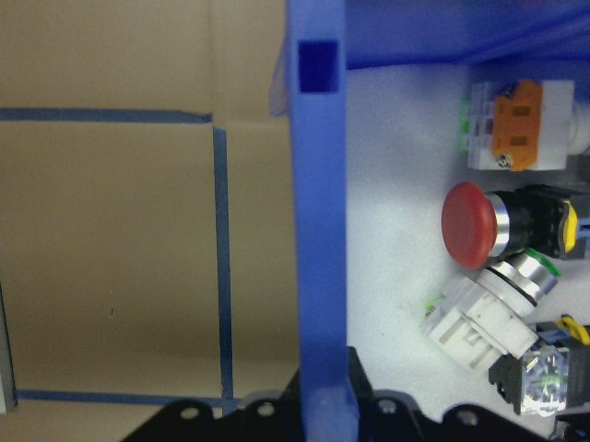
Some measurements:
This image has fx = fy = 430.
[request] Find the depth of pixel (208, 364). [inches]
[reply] 14.4in, roughly.
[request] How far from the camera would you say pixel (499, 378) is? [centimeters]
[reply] It's about 29.1cm away.
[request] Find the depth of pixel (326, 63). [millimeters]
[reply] I'd say 91mm.
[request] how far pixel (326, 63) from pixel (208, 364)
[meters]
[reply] I get 0.327m.
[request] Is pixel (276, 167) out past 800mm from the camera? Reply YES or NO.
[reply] NO
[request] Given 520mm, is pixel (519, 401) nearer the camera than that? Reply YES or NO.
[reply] YES
